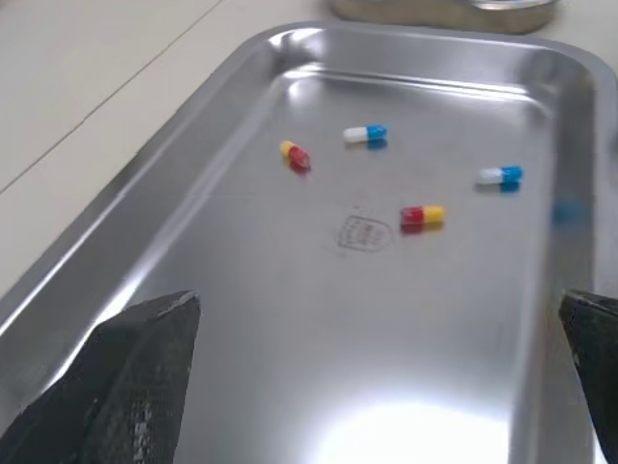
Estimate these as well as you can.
The picture puts the spot at pixel (343, 427) at a depth of 7 inches.
Comparing how far the spot at pixel (169, 260) and the spot at pixel (461, 303) are from the camera, the farther is the spot at pixel (169, 260).
The depth gap between the spot at pixel (433, 454) and the farther spot at pixel (156, 49) is 9 inches.
The scene depth at the spot at pixel (340, 386) is 7 inches.
In this image, the depth of the spot at pixel (336, 452) is roughly 6 inches.
